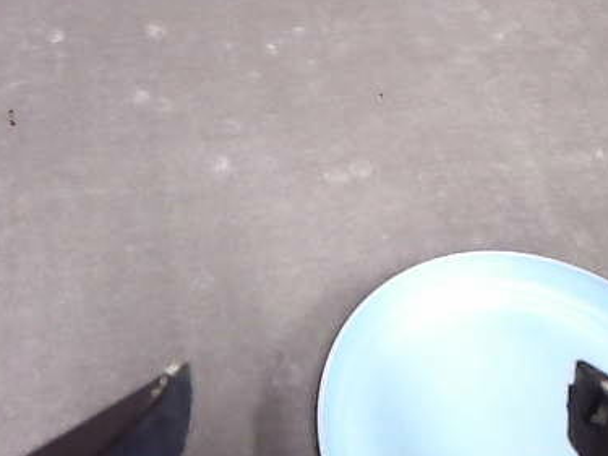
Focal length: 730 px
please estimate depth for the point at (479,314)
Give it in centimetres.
39.5 cm.
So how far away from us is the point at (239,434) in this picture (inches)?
13.8 in.
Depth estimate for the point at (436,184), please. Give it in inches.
18.5 in.
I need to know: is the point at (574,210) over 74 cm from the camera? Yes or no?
No.
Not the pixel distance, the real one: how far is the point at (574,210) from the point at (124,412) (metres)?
0.406 m.
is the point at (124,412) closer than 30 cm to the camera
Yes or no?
Yes.
